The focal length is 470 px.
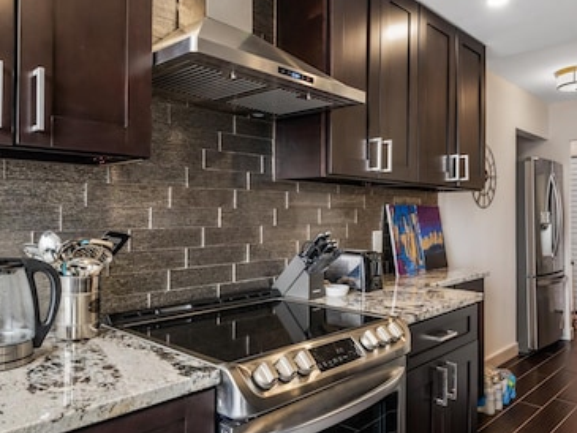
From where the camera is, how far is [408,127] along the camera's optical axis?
2.56m

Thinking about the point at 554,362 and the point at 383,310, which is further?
the point at 554,362

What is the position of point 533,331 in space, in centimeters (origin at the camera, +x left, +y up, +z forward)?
(-232, -108, 442)

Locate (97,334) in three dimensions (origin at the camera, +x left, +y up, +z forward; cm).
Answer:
(60, -37, 147)

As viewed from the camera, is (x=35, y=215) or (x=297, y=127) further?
(x=297, y=127)

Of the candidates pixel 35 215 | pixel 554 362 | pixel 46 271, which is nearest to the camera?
pixel 46 271

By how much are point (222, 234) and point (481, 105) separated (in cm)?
220

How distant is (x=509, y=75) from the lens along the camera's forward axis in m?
4.14

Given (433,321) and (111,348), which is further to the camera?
(433,321)

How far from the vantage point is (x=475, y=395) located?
235 cm

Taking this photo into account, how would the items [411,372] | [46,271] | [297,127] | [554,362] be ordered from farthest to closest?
[554,362]
[297,127]
[411,372]
[46,271]

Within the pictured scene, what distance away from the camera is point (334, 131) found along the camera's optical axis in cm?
210

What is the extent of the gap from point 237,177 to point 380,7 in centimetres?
114

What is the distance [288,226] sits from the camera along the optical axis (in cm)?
239

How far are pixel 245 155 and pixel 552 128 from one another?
456cm

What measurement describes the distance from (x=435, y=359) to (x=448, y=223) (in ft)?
5.89

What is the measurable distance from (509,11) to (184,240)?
230 centimetres

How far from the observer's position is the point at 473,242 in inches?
153

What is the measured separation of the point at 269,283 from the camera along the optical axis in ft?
7.48

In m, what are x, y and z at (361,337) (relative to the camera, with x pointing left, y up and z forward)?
(-0.25, -0.41, 1.60)

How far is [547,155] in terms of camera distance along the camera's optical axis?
534cm

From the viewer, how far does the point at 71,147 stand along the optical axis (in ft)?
4.15

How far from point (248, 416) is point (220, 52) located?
3.45 feet
